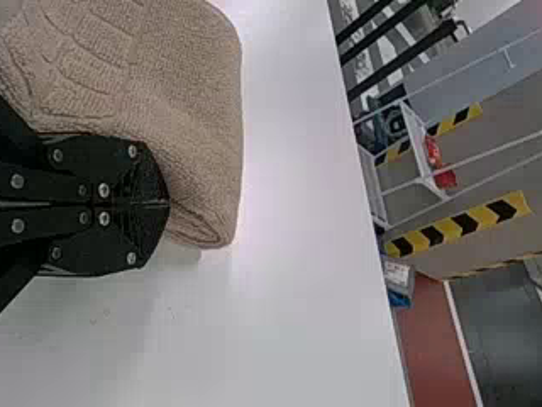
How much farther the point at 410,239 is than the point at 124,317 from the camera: 6 feet.
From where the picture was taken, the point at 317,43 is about 2 feet away.
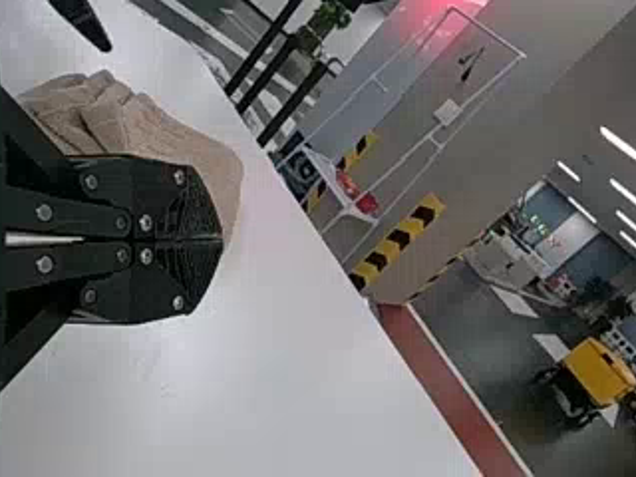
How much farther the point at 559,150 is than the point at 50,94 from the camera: 7 feet.
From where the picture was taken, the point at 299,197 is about 10 feet away.
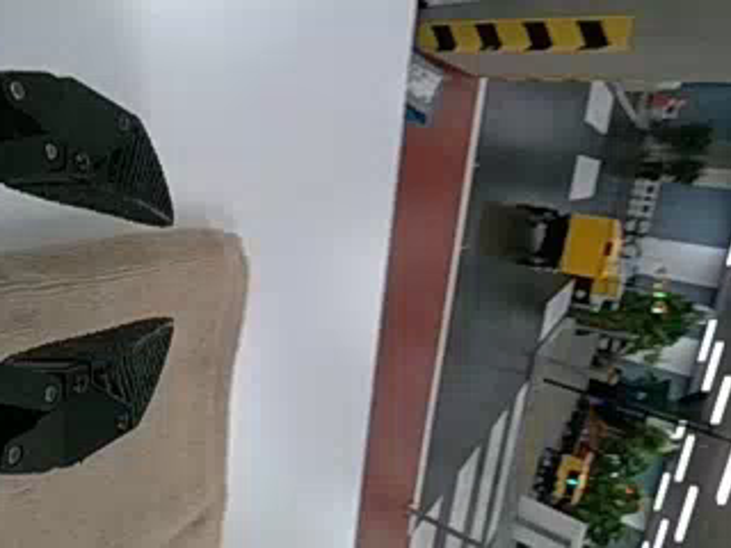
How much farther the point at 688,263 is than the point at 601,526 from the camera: 12 feet.
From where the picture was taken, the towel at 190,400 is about 1 foot away.
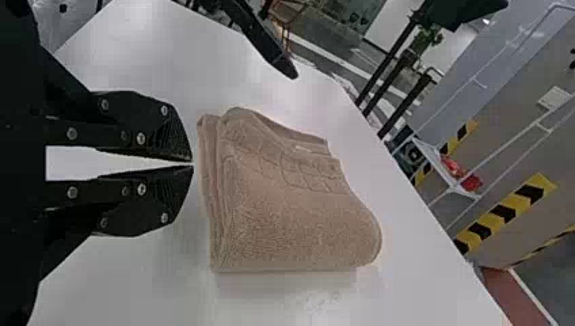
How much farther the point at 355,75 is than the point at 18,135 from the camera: 18 feet.
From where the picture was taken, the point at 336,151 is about 2 feet away.
